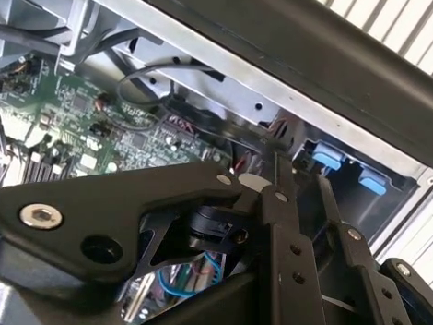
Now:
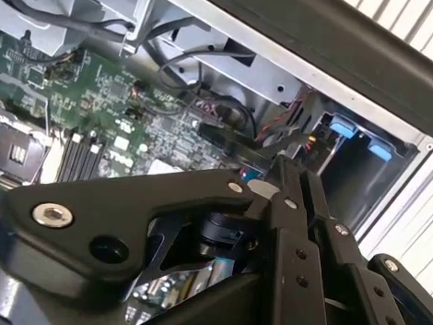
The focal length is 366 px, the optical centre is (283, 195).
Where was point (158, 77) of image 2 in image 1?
[127, 88]
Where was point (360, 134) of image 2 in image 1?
[350, 161]
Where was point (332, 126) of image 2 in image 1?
[315, 156]
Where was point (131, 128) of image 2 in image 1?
[98, 146]
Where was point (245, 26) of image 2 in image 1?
[204, 39]
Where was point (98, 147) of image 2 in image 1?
[61, 167]
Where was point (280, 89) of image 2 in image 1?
[258, 106]
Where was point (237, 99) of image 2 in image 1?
[216, 113]
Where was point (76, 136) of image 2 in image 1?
[35, 155]
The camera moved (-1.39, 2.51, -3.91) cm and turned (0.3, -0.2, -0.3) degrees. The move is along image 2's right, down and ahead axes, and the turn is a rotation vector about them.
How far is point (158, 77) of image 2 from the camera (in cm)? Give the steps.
In image 1: (127, 88)
Lens distortion: small
Corrected for the turn = (127, 88) rotated by (-0.3, 0.2, 0.3) degrees = (129, 89)
Parallax in x = 129 - 158 = -29 px
Pixels from centre = 129 - 283 = -154 px
Depth = (focal length * move right - pixels from centre * move ahead) / parallax = (366 * (-1.39) - (-154) * (-3.91)) / (-29) = (-508.74 - 602.14) / (-29) = -1110.88 / (-29) = 38.3 cm
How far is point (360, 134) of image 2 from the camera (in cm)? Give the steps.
In image 1: (350, 161)
Lens distortion: small
Corrected for the turn = (350, 161) rotated by (-0.3, 0.2, 0.3) degrees = (351, 163)
Parallax in y = 163 - 134 = 29 px
Pixels from centre = 163 - 195 = -32 px
Depth = (focal length * move down - pixels from centre * move ahead) / parallax = (366 * 2.51 - (-32) * (-3.91)) / 29 = (918.66 - 125.12) / 29 = 793.54 / 29 = 27.4 cm
